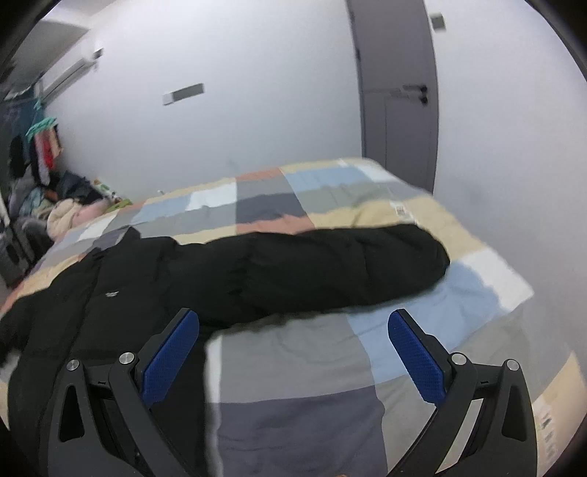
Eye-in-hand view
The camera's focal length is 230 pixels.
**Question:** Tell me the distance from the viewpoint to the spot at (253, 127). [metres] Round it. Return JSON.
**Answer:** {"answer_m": 1.6}

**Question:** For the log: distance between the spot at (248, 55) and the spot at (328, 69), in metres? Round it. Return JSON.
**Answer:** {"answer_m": 0.6}

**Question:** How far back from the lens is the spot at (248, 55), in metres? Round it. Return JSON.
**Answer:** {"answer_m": 1.2}

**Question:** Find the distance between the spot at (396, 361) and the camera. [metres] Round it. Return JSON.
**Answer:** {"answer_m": 0.2}

